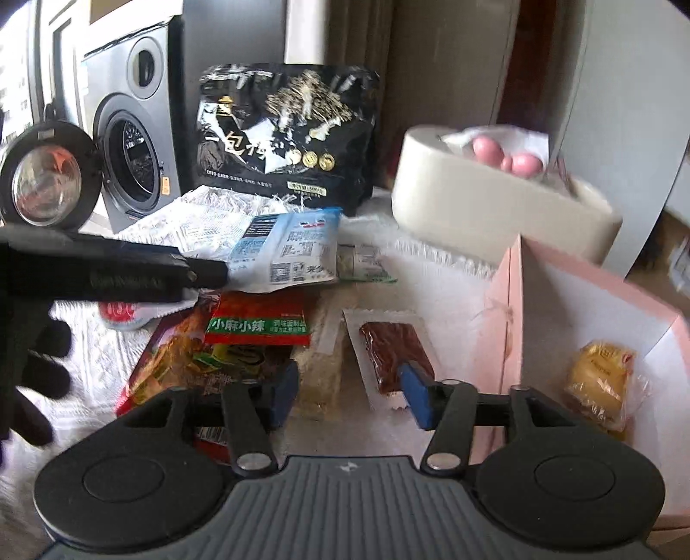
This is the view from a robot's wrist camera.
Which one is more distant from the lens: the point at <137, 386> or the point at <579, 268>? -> the point at <579, 268>
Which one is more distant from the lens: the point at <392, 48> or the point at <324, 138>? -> the point at <392, 48>
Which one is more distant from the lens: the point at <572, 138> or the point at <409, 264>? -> the point at <572, 138>
